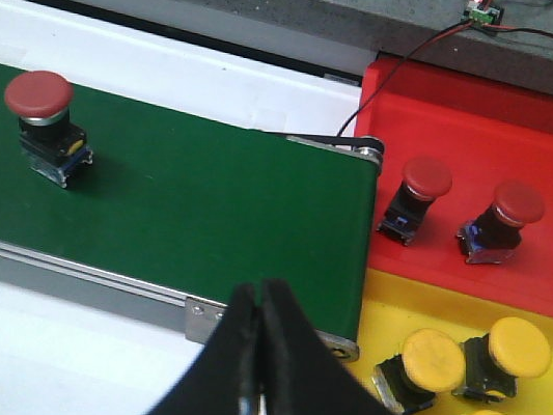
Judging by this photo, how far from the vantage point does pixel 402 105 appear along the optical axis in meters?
0.544

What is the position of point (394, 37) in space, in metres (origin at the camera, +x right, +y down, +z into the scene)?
(0.113, -0.163, 0.490)

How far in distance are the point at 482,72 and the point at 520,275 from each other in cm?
19.5

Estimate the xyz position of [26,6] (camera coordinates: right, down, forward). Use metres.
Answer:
(-0.278, -0.223, 0.552)

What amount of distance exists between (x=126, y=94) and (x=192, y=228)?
0.721 feet

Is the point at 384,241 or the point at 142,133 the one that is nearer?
the point at 142,133

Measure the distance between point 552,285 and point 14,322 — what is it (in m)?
0.426

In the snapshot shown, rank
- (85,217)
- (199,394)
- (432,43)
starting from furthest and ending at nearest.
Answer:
(432,43), (85,217), (199,394)

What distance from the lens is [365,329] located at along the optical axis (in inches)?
15.75

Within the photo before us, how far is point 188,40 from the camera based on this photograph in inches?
22.17

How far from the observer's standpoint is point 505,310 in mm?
397

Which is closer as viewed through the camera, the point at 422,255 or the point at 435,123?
the point at 422,255

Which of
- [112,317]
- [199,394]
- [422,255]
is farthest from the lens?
[422,255]

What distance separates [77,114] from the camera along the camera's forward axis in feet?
1.271

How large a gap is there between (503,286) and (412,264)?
0.076m

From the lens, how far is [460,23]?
47.2cm

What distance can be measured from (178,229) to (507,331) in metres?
0.219

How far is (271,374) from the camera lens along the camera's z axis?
0.280ft

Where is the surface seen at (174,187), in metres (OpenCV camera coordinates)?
(-0.073, -0.015, 0.365)

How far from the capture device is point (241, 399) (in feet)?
0.232

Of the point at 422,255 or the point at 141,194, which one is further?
the point at 422,255

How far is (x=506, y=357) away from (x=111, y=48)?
461mm

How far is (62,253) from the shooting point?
324 mm
